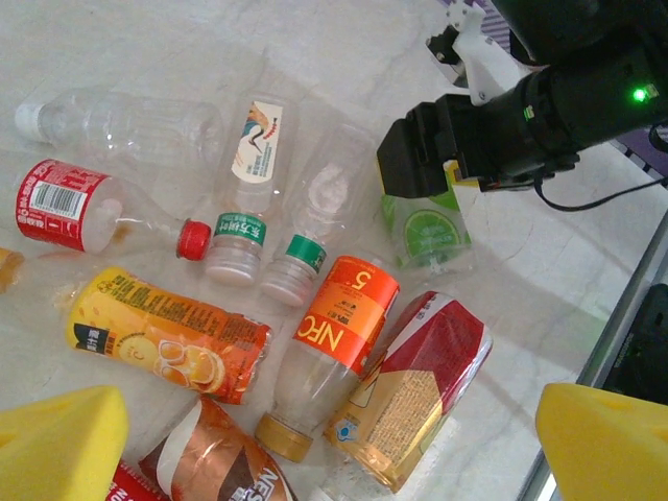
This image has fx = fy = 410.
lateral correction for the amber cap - left
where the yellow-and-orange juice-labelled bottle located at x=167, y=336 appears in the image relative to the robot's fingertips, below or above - above
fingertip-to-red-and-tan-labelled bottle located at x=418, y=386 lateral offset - right 2.4 inches
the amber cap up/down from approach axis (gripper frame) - down 6.4 inches
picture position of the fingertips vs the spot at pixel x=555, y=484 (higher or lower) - higher
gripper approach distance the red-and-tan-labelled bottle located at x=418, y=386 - 5.7 inches
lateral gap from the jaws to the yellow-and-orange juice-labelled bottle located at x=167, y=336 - left 4.1 inches
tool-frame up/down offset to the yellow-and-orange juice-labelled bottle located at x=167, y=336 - down 3.7 inches
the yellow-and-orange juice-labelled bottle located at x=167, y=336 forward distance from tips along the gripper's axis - 5.8 inches
